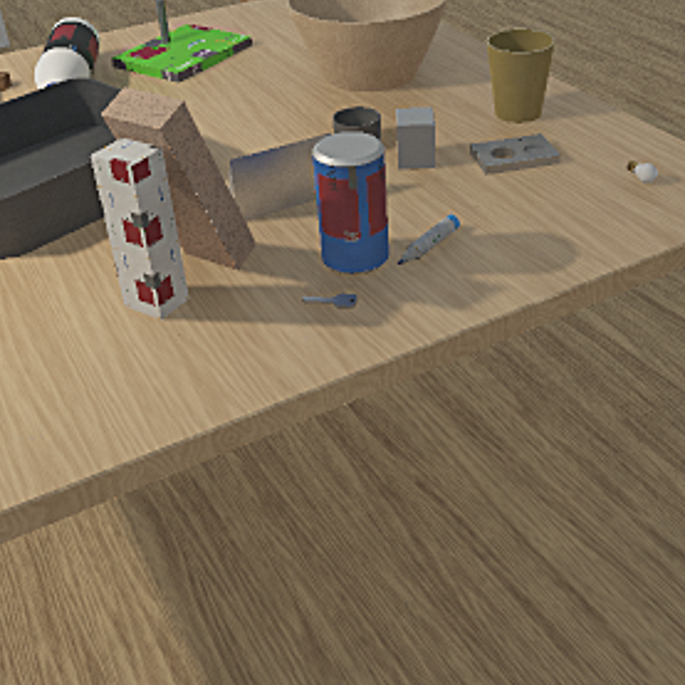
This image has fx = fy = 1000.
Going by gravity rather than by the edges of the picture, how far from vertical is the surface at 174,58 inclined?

89°

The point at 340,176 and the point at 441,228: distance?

143mm

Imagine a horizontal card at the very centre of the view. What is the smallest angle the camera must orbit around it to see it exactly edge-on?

37°

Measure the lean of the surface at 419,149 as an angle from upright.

0°

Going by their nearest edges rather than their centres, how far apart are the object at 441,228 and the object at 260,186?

141mm

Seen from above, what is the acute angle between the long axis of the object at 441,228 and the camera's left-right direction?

52°

